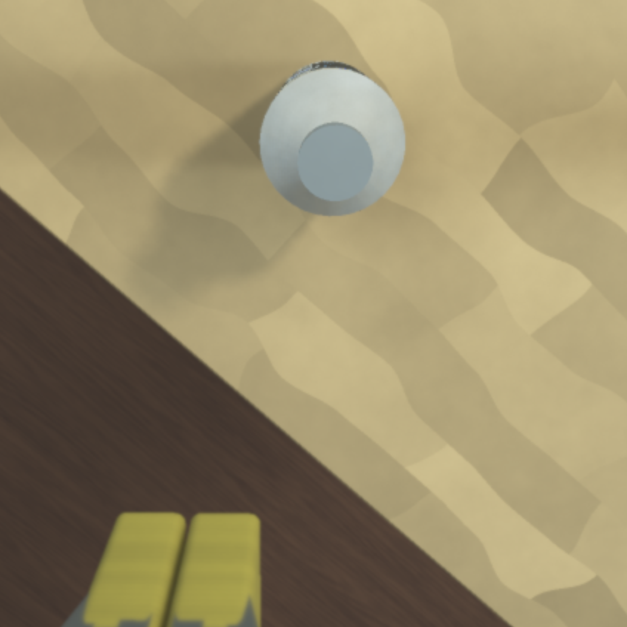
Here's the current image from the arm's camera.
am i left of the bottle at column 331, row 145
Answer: yes
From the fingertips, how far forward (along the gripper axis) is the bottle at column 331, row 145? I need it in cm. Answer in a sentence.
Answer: The approach-axis offset between the TCP and the bottle at column 331, row 145 is 25 cm.
